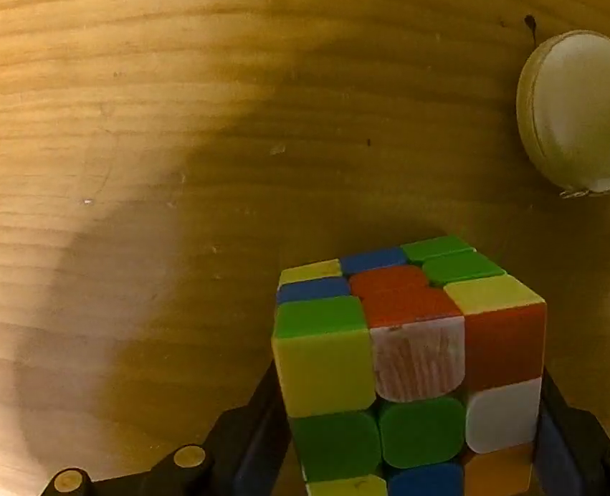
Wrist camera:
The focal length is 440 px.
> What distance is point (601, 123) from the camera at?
10.9 cm
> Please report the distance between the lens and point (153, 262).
13.1 cm
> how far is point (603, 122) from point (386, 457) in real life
11.5 cm
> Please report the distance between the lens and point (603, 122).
10.9 cm
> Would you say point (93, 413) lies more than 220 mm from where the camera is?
Nope
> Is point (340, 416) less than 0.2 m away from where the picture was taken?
Yep
